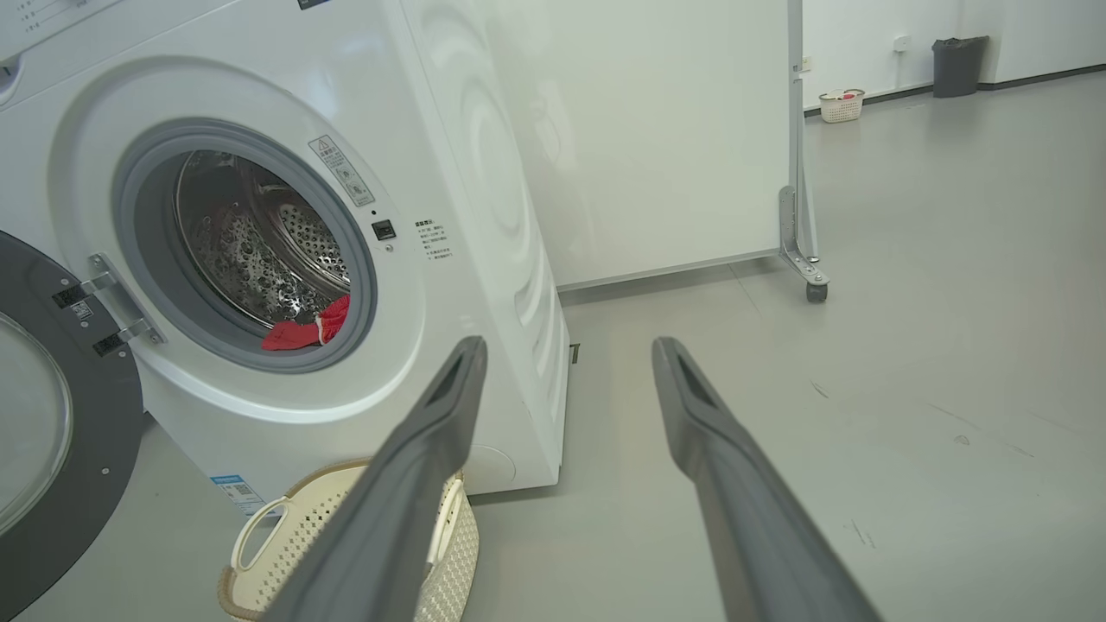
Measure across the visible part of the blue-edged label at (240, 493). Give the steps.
Physical span ≈ 8.5 cm
Endpoints: (223, 476), (257, 510)
Span in the image = √((257 - 223)² + (510 - 476)²) = 48 px
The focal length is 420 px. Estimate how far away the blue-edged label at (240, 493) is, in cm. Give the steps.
Depth = focal length · physical span / span in the image = 420 · 8.5 / 48 = 74.4 cm
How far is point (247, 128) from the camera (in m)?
0.44
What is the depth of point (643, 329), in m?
1.07
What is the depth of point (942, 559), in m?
0.47
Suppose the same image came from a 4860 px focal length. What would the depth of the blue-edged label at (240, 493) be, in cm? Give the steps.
Depth = focal length · physical span / span in the image = 4860 · 8.5 / 48 = 860.6 cm
